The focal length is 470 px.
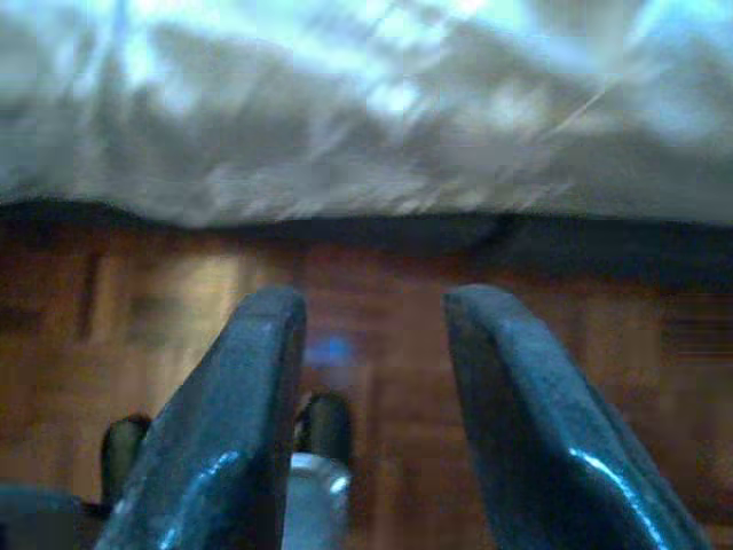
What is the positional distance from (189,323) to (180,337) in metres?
0.024

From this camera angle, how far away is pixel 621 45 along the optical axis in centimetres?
24.8

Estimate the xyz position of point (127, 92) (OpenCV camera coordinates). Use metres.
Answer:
(-0.149, -0.111, 0.277)

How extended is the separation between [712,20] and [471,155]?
0.142 m

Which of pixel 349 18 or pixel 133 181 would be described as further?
pixel 133 181

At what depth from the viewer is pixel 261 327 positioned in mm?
73

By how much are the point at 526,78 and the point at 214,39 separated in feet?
0.586

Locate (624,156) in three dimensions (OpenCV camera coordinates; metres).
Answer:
(0.166, -0.077, 0.299)

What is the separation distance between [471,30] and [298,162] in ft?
0.484

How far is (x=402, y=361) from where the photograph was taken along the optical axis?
676 mm

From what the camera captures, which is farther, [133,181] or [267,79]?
[133,181]

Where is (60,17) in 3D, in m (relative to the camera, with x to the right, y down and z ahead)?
(-0.177, -0.147, 0.258)

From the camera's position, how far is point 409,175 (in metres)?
0.348

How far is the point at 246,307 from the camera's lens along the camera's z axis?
0.262ft

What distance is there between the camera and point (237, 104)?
0.912 ft

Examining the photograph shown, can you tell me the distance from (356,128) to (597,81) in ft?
0.466

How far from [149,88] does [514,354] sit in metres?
0.288

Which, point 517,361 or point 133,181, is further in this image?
point 133,181

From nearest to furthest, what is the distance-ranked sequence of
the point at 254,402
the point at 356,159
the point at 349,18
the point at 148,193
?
the point at 254,402
the point at 349,18
the point at 356,159
the point at 148,193

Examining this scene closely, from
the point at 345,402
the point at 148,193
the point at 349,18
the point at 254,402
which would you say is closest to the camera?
the point at 254,402

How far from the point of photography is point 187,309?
2.206ft

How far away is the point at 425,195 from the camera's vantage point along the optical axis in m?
0.379

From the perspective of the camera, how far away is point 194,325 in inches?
26.47
